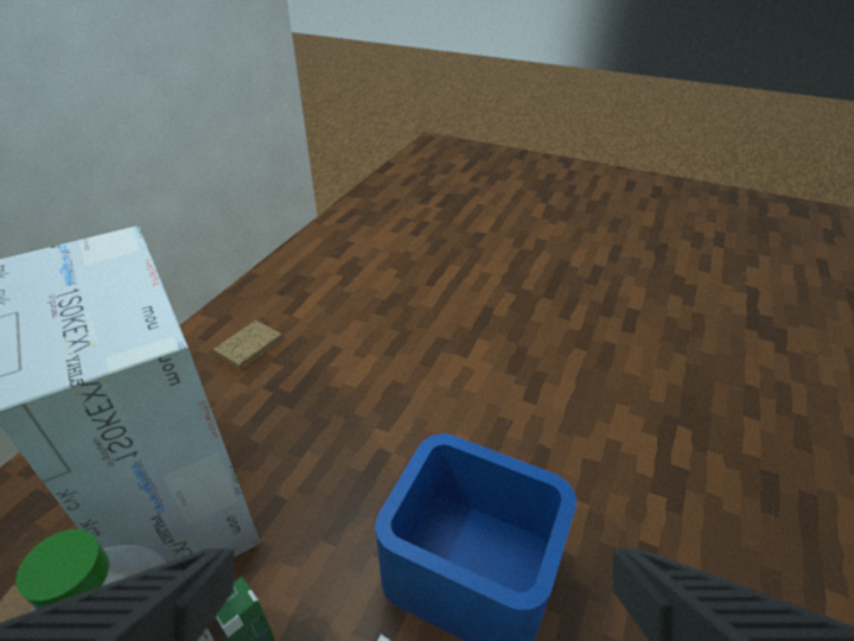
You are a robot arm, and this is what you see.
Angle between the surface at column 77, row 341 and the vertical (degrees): 90°
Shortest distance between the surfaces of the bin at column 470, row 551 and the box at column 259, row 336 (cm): 22.2 centimeters
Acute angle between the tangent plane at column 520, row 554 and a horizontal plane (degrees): 0°
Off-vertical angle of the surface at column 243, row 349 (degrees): 90°
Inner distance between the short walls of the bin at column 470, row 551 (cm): 8.8 centimeters
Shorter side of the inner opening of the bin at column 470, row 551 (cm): 7.3 centimeters
